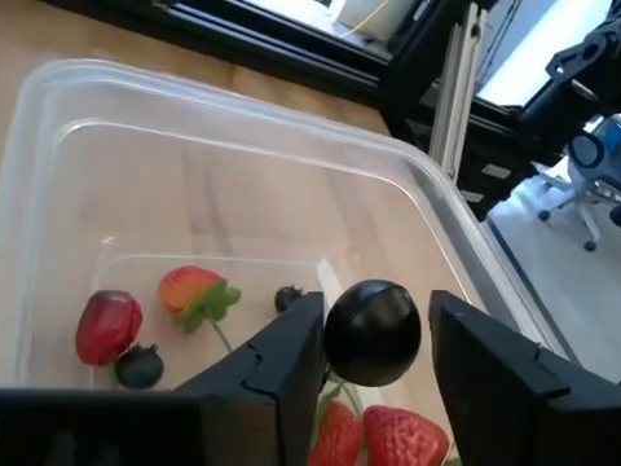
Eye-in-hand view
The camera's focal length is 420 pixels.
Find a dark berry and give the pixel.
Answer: (373,333)
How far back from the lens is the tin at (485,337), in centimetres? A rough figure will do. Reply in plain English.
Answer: I don't see a tin.
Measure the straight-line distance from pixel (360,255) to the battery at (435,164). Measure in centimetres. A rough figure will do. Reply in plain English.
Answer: I can't spot any battery.
